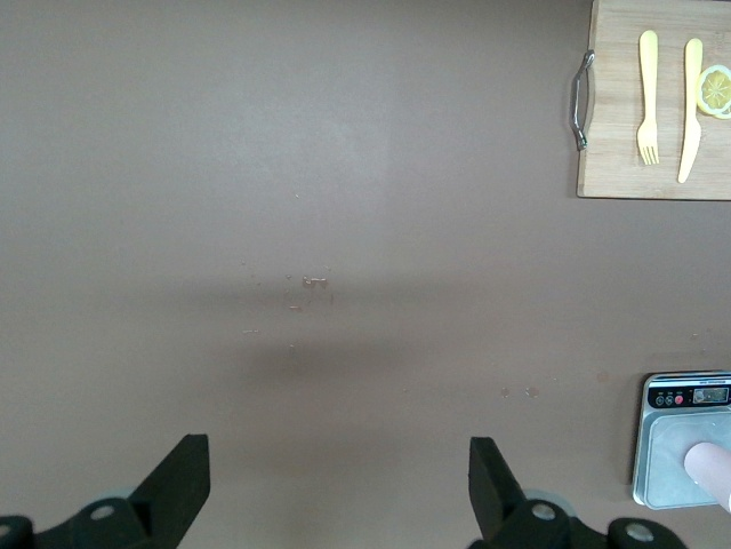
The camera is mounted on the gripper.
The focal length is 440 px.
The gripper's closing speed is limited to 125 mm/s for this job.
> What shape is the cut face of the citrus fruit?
The cut face of the citrus fruit is round.
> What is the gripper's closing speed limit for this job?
The closing speed limit is 125 mm/s.
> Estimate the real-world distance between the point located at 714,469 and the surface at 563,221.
Measured in 3D, the distance from the point located at 714,469 to the surface at 563,221 is 14.9 inches.
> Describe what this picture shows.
A robot's black gripper fingers reach over a plain grey-brown surface with a few small wet-looking spots, with a board of cutlery and lemon at the upper right and a digital scale at the lower right.
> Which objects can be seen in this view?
There is a wooden board with a fork, a knife and lemon slices, a digital scale with a pale pink rounded object on it, and two black gripper fingers.
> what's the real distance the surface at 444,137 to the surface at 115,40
Straight-line distance, the surface at 444,137 to the surface at 115,40: 15.5 inches.
